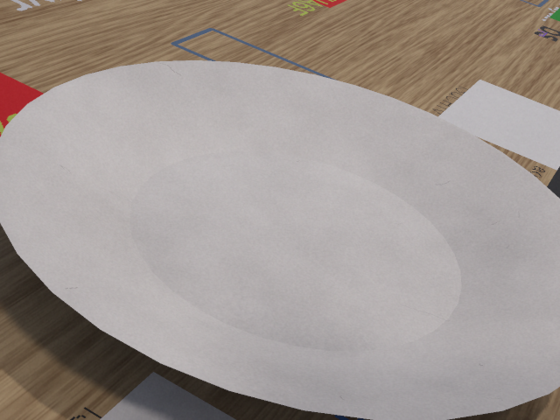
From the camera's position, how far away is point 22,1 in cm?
39.6

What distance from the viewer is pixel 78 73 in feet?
1.136

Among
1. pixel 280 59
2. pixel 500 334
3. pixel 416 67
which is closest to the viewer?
pixel 500 334

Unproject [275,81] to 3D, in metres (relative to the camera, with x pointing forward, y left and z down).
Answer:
(0.336, 0.002, -0.050)

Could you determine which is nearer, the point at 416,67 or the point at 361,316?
the point at 361,316

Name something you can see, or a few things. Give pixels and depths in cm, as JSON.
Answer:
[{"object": "plate", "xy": [290, 238], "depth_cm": 27.1}]

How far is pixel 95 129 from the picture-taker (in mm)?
283

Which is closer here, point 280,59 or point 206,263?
point 206,263

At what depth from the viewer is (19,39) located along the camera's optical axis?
14.19 inches

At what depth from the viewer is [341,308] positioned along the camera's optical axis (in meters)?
0.246

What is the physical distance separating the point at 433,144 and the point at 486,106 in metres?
0.100

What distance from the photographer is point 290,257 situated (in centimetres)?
26.2

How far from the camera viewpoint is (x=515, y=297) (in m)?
0.259

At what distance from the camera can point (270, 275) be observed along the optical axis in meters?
0.252

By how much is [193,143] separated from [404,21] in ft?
0.760

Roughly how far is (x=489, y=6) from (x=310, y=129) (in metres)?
0.284

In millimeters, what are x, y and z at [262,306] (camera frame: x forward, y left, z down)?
(239, 5, 27)

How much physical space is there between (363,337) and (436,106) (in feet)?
0.616
